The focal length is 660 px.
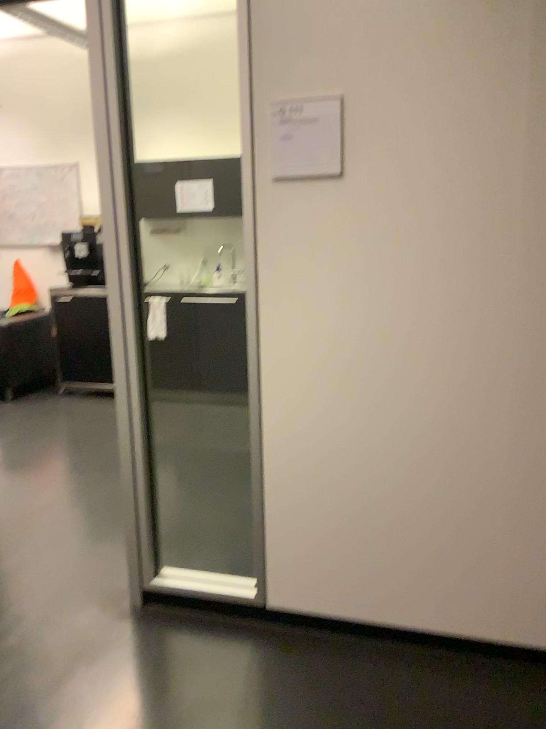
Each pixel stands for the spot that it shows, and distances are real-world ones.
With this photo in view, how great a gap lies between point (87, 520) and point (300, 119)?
7.07 ft

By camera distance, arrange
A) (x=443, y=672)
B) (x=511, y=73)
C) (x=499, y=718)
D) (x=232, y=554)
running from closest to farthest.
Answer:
(x=511, y=73)
(x=499, y=718)
(x=443, y=672)
(x=232, y=554)

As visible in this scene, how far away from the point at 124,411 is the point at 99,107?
0.99 m

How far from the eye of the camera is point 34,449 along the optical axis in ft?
13.6

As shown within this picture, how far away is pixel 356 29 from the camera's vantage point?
1.80 meters

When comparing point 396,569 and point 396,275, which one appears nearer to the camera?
point 396,275

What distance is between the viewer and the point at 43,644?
7.28 feet

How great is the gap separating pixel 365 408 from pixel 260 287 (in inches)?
19.4

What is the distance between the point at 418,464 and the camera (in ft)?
6.58

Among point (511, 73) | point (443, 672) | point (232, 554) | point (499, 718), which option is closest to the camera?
point (511, 73)

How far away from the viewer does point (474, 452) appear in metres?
1.94

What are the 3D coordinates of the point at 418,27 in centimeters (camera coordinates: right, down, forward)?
(39, -90, 175)

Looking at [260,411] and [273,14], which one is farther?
[260,411]

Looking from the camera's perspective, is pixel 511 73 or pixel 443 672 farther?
pixel 443 672

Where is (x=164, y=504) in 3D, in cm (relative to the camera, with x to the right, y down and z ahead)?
(-54, 69, 327)

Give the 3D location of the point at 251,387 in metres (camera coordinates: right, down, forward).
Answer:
(-0.07, 0.07, 2.13)

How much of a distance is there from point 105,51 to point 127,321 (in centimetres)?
83

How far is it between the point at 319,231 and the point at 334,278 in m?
0.14

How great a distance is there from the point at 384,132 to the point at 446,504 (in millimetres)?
1108

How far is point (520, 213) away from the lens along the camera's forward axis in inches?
69.7

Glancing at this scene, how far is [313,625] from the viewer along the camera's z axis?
224cm

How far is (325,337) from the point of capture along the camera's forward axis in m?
2.01

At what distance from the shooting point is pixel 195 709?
6.22ft
